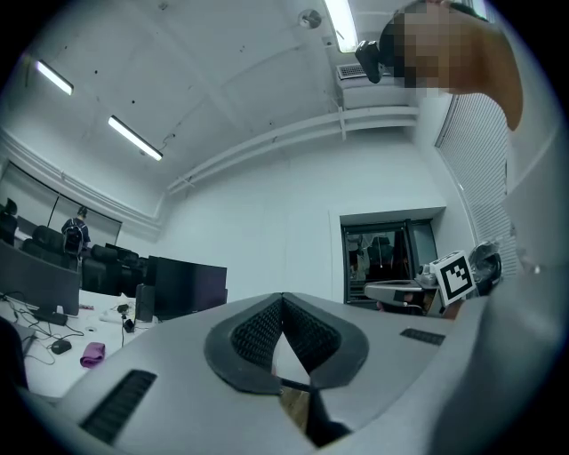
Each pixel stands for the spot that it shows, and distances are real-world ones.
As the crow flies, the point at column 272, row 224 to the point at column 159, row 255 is 130.1 in.
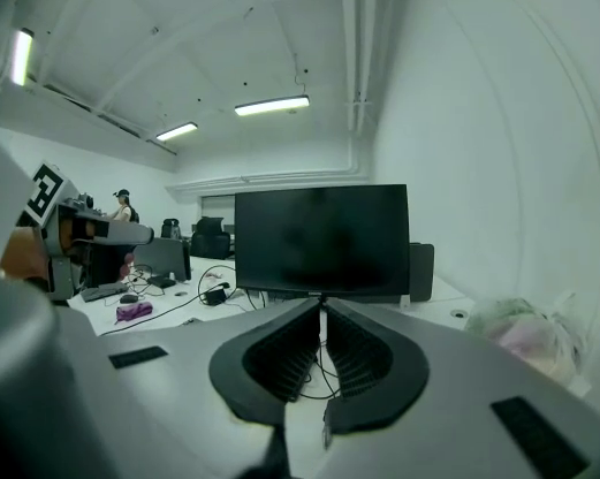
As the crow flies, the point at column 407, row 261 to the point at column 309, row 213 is 14.0 in.
